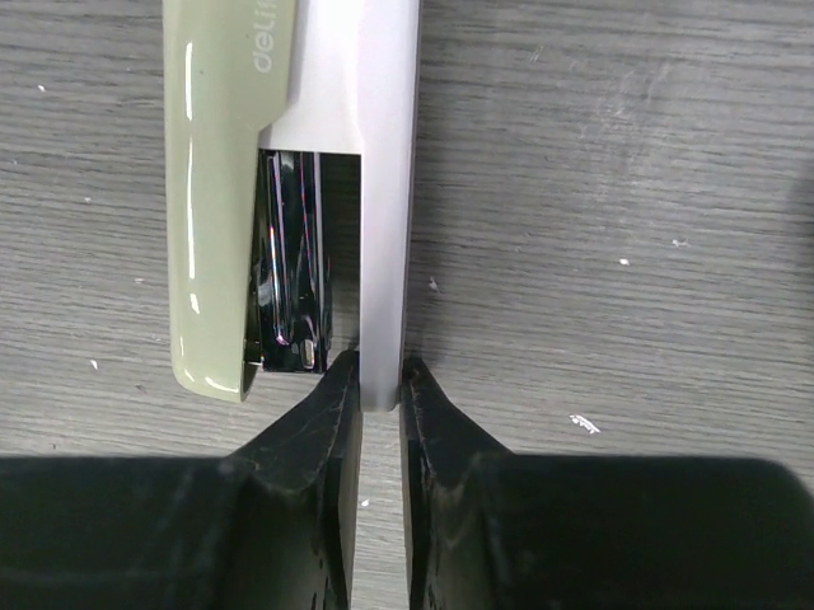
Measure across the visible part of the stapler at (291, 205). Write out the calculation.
Physical size ≈ 4.4 cm
Endpoints: (167, 205), (410, 205)
Apparent size = 410 - 167 = 243 px
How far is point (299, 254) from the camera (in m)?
0.11
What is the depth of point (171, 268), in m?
0.11
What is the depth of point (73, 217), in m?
0.14
